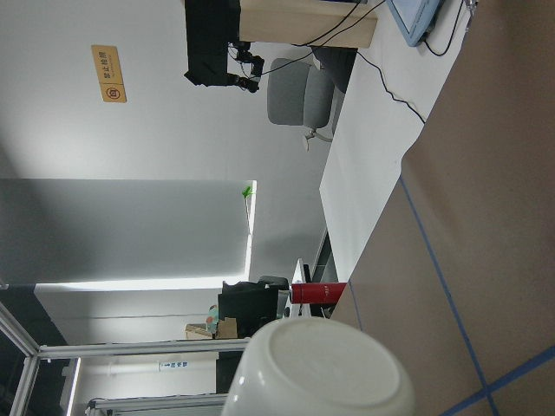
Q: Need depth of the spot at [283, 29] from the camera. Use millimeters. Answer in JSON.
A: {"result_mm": 1156}
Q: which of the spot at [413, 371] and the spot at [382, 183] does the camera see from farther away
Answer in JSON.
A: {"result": "spot at [382, 183]"}
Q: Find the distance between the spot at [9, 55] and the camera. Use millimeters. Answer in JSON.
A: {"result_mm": 2423}
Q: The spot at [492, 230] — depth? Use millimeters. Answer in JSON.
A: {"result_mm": 517}
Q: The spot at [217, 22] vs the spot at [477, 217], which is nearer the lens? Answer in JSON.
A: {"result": "spot at [477, 217]"}
